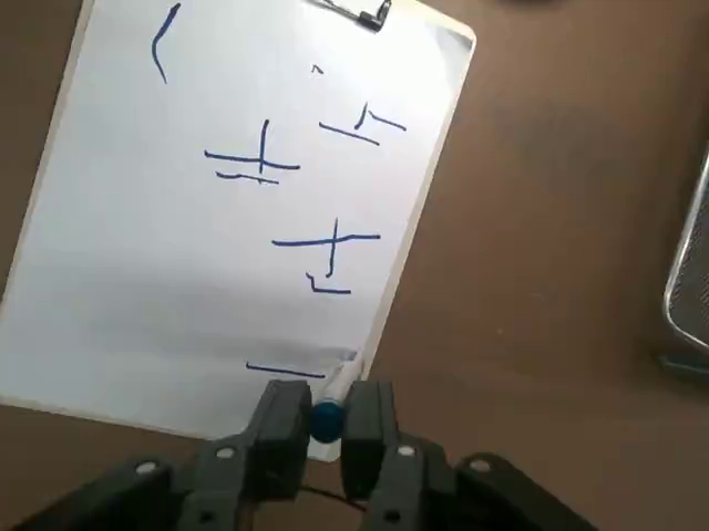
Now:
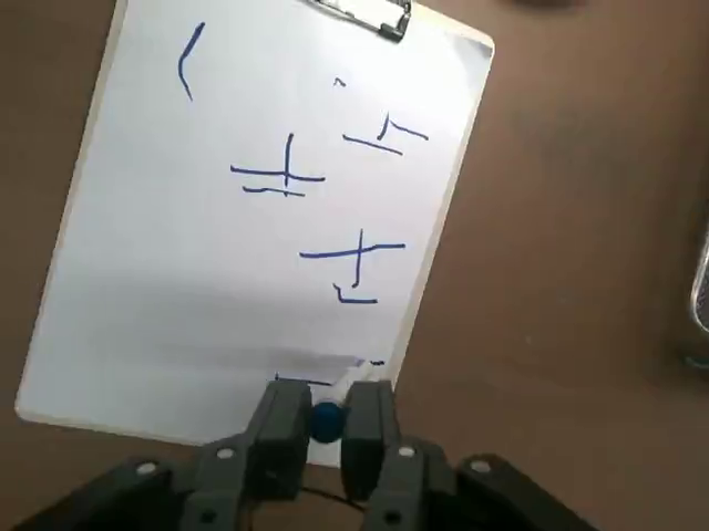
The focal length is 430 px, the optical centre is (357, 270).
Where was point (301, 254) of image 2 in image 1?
[274, 243]
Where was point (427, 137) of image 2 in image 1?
[404, 128]
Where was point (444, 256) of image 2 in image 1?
[420, 248]
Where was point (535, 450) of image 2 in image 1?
[507, 445]
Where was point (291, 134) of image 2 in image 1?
[267, 120]
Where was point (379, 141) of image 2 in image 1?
[356, 130]
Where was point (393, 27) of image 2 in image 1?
[373, 15]
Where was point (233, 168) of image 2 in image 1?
[207, 153]
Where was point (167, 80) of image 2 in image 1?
[141, 61]
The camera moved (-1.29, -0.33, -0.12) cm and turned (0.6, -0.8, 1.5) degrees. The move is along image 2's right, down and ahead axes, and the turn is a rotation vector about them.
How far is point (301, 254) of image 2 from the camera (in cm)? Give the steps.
Same point in image 1: (274, 243)
Lens distortion: small
Corrected for the turn = (274, 243) rotated by (-0.6, 0.8, -1.5) degrees = (280, 250)
Parallax in x = 280 − 301 = -21 px
Pixels from centre = 280 − 357 = -77 px
Depth = (focal length × move right − pixels from centre × move ahead) / parallax = (430 × (-1.29) − (-77) × (-0.12)) / (-21) = (-554.7 − 9.24) / (-21) = -563.94 / (-21) = 26.9 cm
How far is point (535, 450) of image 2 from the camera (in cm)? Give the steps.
Same point in image 1: (507, 445)
Lens distortion: small
Corrected for the turn = (507, 445) rotated by (-0.6, 0.8, -1.5) degrees = (519, 447)
Parallax in x = 519 − 535 = -16 px
Pixels from centre = 519 − 357 = 162 px
Depth = (focal length × move right − pixels from centre × move ahead) / parallax = (430 × (-1.29) − 162 × (-0.12)) / (-16) = (-554.7 − (-19.44)) / (-16) = -535.26 / (-16) = 33.5 cm
